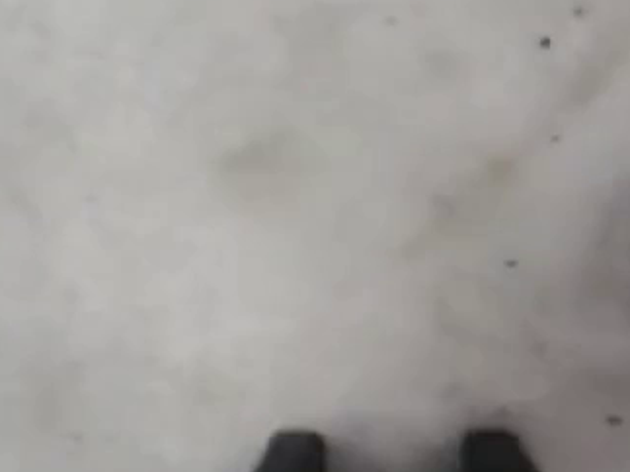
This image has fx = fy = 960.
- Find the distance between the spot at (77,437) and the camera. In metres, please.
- 0.120m
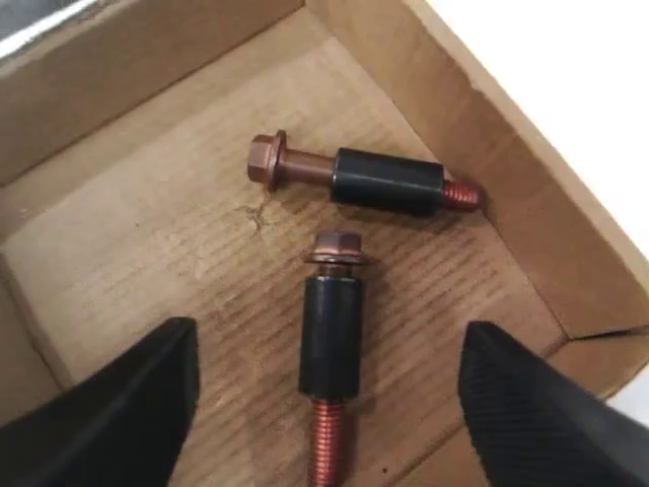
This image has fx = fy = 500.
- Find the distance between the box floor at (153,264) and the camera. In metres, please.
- 0.160m
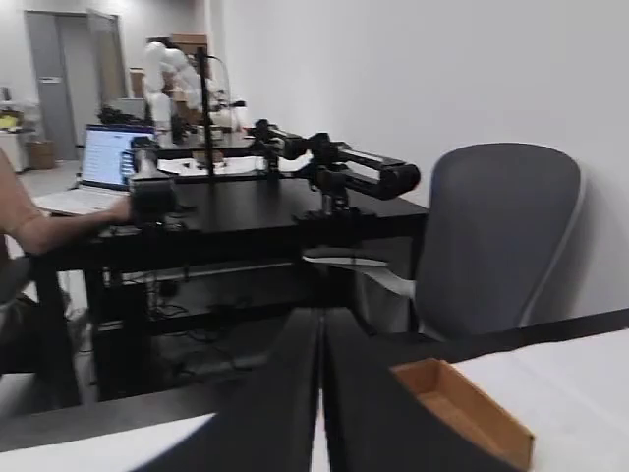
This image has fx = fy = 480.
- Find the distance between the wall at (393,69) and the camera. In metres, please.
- 1.643m
